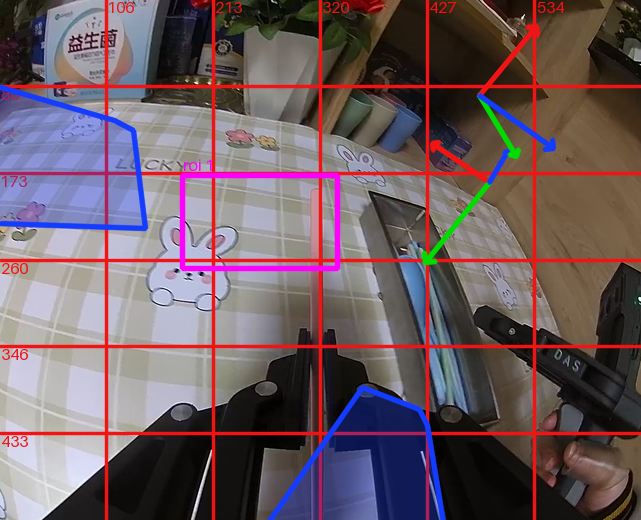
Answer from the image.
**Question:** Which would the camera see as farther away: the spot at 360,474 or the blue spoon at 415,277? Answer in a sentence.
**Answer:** The blue spoon at 415,277 is further.

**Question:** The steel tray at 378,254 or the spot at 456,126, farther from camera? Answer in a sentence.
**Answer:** I'd go with the spot at 456,126.

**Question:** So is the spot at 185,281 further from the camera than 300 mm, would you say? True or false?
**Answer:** false

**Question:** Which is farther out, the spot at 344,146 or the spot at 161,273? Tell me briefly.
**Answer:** The spot at 344,146.

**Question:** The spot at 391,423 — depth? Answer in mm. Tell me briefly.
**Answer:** 64 mm.

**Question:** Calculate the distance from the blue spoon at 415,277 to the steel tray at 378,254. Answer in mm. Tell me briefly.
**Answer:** Roughly 49 mm.

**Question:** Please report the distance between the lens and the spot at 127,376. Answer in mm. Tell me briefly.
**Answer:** 143 mm or so.

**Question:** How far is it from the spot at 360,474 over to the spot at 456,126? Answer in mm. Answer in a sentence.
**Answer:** It comes to 823 mm.

